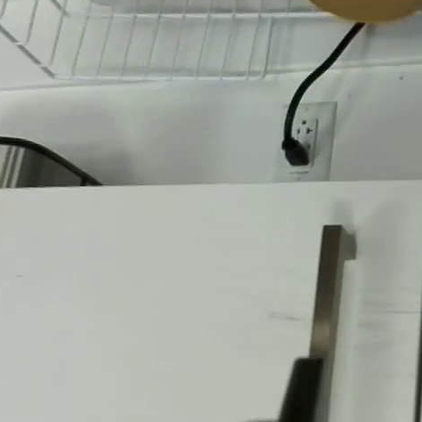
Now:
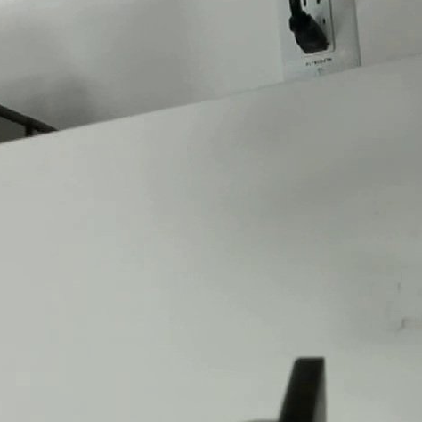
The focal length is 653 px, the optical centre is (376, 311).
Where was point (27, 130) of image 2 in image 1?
[82, 181]
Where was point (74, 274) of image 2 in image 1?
[101, 265]
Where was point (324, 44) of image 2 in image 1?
[305, 162]
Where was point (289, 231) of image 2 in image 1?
[224, 260]
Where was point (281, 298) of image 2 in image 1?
[212, 295]
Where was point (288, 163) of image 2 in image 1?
[232, 225]
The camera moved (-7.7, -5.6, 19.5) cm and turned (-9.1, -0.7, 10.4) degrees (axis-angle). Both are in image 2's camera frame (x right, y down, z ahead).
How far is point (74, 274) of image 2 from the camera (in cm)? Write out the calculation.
Match in image 1: (101, 265)
Lens distortion: small
Corrected for the turn = (101, 265) rotated by (9.1, 0.7, -10.4) degrees = (92, 211)
Disparity in y = 211 - 274 = -63 px
Pixels from centre = 211 - 311 = -100 px
Depth = (focal length * move down - pixels from centre * move ahead) / disparity = (653 * (-5.6) - (-100) * 19.5) / (-63) = (-3656.8 - (-1950)) / (-63) = -1706.8 / (-63) = 27.1 cm
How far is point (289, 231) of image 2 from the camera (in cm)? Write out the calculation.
Match in image 1: (224, 260)
Lens distortion: small
Corrected for the turn = (224, 260) rotated by (9.1, 0.7, -10.4) degrees = (213, 183)
Disparity in x = 213 - 289 = -76 px
Pixels from centre = 213 - 376 = -163 px
Depth = (focal length * move right - pixels from centre * move ahead) / disparity = (653 * (-7.7) - (-163) * 19.5) / (-76) = (-5028.1 - (-3178.5)) / (-76) = -1849.6 / (-76) = 24.3 cm
